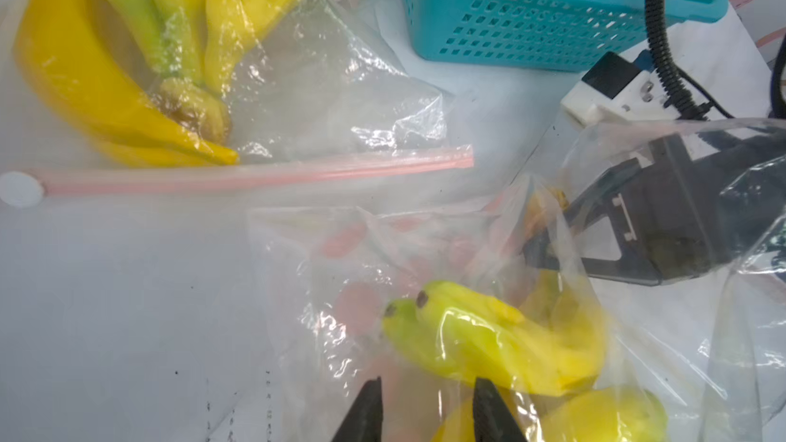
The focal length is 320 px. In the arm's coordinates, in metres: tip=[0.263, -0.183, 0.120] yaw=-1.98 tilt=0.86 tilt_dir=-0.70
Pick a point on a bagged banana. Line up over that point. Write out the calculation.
Bagged banana: pixel (193, 49)
Spot straight below the gripper: (371, 369)
Error right in the image ≈ -0.103 m
Error up in the image ≈ 0.139 m
Image right, in the arm's axes = (cos(yaw), sin(yaw)) = (cos(-1.98), sin(-1.98)) = (-0.398, -0.917)
Image up, in the arm's axes = (-sin(yaw), cos(yaw)) = (0.917, -0.398)
Move = error right * image right + error up * image up = -0.103 * (-0.398, -0.917) + 0.139 * (0.917, -0.398) = (0.168, 0.039) m
Goal = tip + move = (0.263, -0.183) + (0.168, 0.039) = (0.431, -0.144) m
Length of the move = sqrt(0.168^2 + 0.039^2) = 0.172 m
Already lined up (within 0.02 m)? 0.172 >= 0.02, so no
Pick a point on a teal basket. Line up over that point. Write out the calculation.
Teal basket: pixel (498, 13)
Spot straight below the gripper: (371, 369)
Error right in the image ≈ 0.061 m
Error up in the image ≈ 0.209 m
Image right, in the arm's axes = (cos(yaw), sin(yaw)) = (cos(-1.98), sin(-1.98)) = (-0.398, -0.917)
Image up, in the arm's axes = (-sin(yaw), cos(yaw)) = (0.917, -0.398)
Move = error right * image right + error up * image up = 0.061 * (-0.398, -0.917) + 0.209 * (0.917, -0.398) = (0.167, -0.139) m
Goal = tip + move = (0.263, -0.183) + (0.167, -0.139) = (0.430, -0.322) m
Length of the move = sqrt(0.167^2 + (-0.139)^2) = 0.217 m
Already lined up (within 0.02 m)? 0.217 >= 0.02, so no
